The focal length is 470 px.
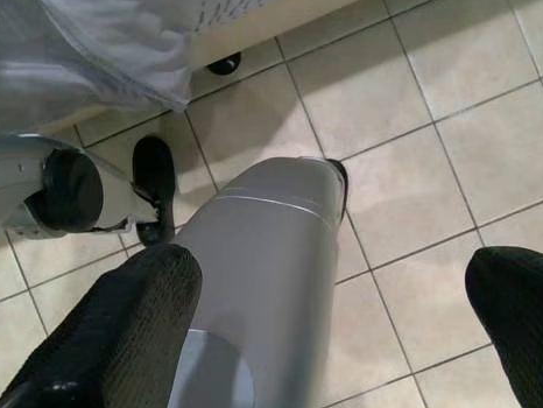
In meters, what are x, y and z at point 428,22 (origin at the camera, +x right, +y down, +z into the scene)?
(0.228, -0.263, 0.682)

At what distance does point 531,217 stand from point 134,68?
580 millimetres

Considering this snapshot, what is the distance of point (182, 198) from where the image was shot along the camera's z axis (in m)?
0.715

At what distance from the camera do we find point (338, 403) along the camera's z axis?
2.299 feet

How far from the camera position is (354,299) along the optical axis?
697 millimetres

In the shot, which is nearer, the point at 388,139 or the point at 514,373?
the point at 514,373

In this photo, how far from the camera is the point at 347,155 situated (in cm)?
69.3

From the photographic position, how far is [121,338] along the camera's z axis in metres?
0.066

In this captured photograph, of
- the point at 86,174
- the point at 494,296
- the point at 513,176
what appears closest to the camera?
the point at 494,296

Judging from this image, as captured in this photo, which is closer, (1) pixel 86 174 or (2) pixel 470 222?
(1) pixel 86 174

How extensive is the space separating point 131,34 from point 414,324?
0.548m

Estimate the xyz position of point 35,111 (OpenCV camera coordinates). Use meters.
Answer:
(-0.240, -0.094, 0.502)

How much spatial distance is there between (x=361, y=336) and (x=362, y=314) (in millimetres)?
34

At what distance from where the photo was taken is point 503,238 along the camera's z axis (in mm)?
674

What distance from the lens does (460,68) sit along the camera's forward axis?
67.9cm

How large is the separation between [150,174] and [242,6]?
29.7 centimetres

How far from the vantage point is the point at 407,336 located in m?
0.691

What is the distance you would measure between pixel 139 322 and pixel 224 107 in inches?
25.78

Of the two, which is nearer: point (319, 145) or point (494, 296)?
point (494, 296)

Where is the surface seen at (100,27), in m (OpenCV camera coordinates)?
(-0.126, -0.131, 0.365)

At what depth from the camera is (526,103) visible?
0.673 meters

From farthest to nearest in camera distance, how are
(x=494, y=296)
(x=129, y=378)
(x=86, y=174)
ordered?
(x=86, y=174) > (x=494, y=296) > (x=129, y=378)

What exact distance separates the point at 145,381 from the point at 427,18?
2.366 ft
